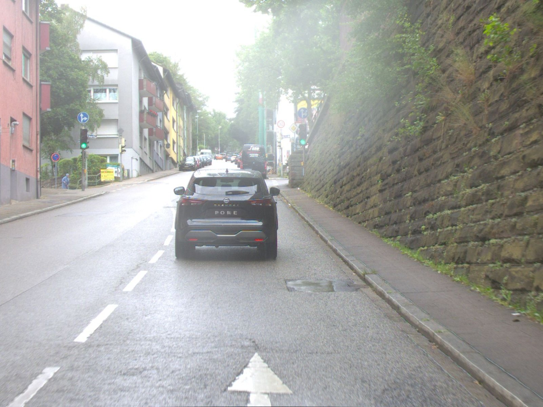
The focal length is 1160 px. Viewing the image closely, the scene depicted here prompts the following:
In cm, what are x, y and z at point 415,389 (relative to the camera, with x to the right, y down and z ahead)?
(107, 138, 867)

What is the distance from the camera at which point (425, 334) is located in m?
11.8

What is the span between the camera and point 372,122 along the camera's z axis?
32.6 m

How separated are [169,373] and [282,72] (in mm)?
57807

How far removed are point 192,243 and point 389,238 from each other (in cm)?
576

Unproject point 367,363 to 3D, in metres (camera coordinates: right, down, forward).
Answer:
(0.81, 1.34, 9.84)

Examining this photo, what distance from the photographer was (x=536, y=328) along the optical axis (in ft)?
36.5

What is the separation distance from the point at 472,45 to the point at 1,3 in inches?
1060

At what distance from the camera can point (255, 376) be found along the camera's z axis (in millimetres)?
9040

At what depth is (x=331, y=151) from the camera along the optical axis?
158 feet

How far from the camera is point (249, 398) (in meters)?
8.10

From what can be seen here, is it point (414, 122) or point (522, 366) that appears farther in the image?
point (414, 122)

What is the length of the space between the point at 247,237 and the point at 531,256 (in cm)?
780

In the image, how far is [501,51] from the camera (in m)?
16.4

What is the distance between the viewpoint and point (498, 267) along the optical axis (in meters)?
14.2

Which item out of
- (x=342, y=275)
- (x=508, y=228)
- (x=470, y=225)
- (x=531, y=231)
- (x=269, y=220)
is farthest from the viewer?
(x=269, y=220)

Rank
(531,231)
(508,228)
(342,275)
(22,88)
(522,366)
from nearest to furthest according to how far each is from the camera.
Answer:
(522,366) < (531,231) < (508,228) < (342,275) < (22,88)

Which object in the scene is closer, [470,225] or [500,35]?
[500,35]

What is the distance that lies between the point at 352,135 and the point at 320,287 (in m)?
23.3

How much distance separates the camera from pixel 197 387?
860 centimetres

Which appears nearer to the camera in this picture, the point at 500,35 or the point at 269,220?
the point at 500,35

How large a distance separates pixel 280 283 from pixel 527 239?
14.9 feet

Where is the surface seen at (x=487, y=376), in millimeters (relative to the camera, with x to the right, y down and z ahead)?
(1629, 1295, 8799)
